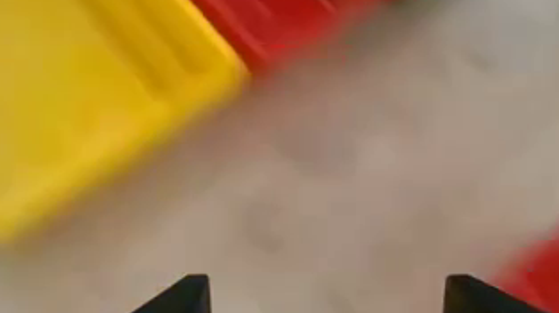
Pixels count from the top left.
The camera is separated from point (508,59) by 0.37 m.
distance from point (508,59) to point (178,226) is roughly 0.24 m
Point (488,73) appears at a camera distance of 0.36 m.
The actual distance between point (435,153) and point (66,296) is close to 0.20 m.
